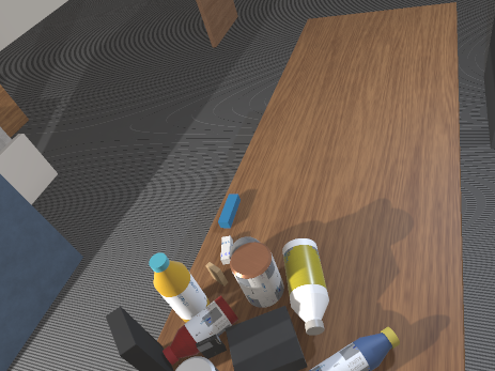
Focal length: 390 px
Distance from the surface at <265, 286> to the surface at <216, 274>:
11.7 centimetres
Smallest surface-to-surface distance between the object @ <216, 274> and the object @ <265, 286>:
4.3 centimetres
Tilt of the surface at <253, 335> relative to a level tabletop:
0 deg
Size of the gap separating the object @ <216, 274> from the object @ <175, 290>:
3.6 centimetres
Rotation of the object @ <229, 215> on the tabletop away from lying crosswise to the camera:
74 deg
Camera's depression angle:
42 deg
